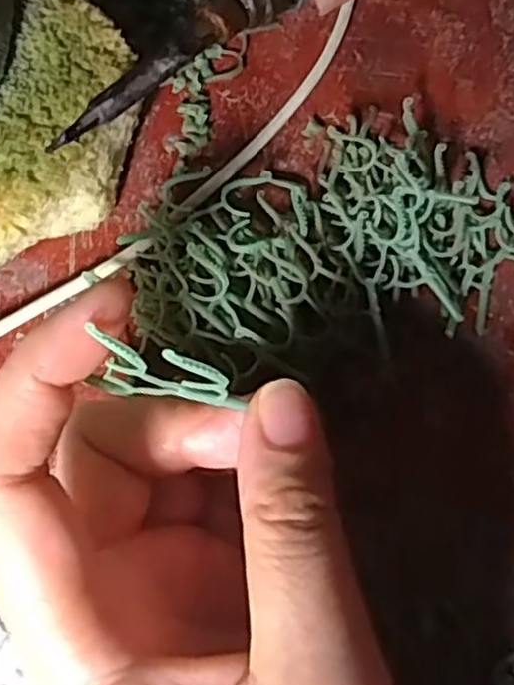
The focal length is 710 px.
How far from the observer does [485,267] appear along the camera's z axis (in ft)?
0.730

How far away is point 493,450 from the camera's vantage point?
22.4cm

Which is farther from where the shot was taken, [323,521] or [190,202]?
[190,202]

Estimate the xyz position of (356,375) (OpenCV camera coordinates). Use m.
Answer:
(0.029, 0.007, 0.224)

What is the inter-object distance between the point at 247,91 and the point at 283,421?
0.118 m

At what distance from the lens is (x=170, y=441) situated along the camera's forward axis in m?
0.175

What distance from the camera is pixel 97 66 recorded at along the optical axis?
0.185 meters

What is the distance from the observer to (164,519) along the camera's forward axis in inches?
7.47

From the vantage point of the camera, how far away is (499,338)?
227 mm

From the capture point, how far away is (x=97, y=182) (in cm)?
20.5

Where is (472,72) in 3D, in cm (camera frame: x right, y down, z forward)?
(7.3, -9.3, 23.1)

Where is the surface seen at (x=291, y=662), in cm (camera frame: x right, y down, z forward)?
(0.5, 5.1, 13.8)

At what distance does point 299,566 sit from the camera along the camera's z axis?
0.477 feet

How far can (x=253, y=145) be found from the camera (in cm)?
22.3

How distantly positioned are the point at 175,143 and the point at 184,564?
4.81 inches

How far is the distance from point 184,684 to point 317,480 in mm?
44

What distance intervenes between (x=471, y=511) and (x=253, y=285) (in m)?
0.087

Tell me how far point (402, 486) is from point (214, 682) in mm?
90

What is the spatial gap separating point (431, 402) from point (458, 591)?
49 millimetres
